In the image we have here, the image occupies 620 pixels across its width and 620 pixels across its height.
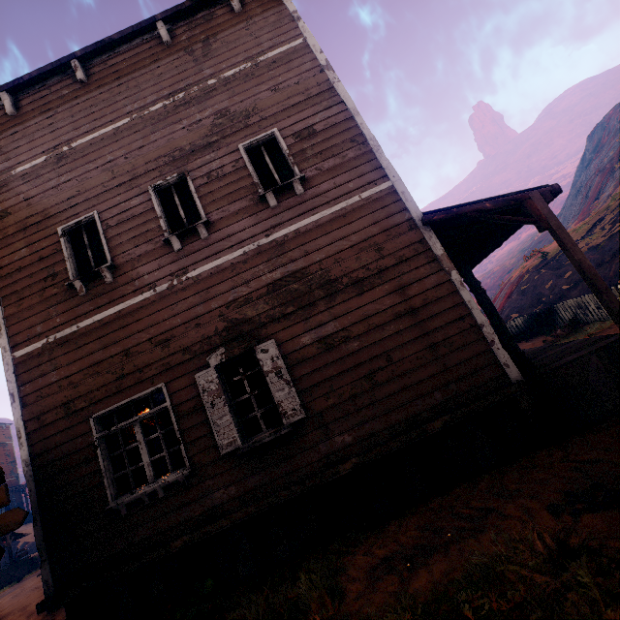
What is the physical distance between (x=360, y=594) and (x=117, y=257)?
21.3 ft

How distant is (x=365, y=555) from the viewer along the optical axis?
395cm

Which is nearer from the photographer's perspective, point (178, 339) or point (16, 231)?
point (178, 339)

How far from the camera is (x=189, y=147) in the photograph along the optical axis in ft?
21.1

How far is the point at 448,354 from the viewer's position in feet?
16.4

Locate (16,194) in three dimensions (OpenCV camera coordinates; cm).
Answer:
(-623, -246, 659)

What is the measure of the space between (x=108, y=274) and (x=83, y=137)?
341 centimetres

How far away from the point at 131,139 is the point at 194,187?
196 centimetres

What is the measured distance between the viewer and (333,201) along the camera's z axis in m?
5.82

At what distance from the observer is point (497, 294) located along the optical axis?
25.4 m

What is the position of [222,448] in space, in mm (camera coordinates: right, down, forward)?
(-1410, 2220, 4984)

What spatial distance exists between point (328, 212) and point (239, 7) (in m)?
5.59

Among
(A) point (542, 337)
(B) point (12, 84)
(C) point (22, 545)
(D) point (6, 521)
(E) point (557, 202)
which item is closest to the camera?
(D) point (6, 521)

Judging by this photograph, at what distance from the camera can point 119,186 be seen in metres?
6.39

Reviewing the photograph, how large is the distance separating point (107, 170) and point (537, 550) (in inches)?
345

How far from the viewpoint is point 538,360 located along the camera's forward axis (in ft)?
18.9

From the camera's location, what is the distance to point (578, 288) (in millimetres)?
15938

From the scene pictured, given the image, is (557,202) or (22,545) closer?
(22,545)

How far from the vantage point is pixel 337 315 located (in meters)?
5.31

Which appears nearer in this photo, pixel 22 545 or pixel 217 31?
pixel 217 31

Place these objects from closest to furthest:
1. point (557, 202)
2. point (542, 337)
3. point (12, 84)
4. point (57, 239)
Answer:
point (57, 239), point (12, 84), point (542, 337), point (557, 202)

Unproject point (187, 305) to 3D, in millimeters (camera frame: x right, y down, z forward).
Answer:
(-2228, -79, 5637)

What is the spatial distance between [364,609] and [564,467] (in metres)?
2.92
